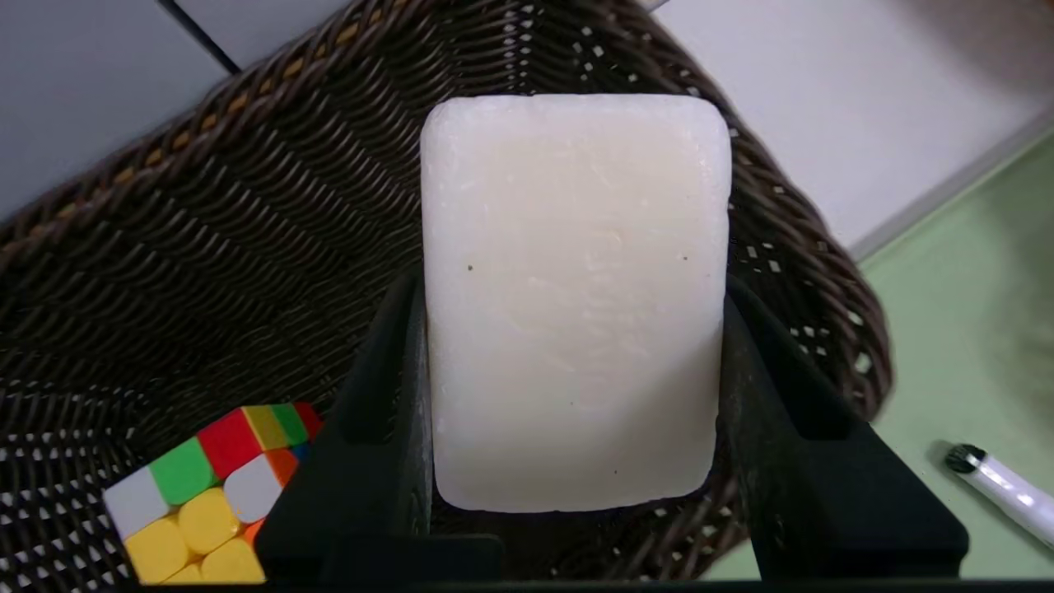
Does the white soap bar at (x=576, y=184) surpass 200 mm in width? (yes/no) no
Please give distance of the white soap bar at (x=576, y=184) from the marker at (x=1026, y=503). 246 mm
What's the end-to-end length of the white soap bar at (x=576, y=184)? 88 mm
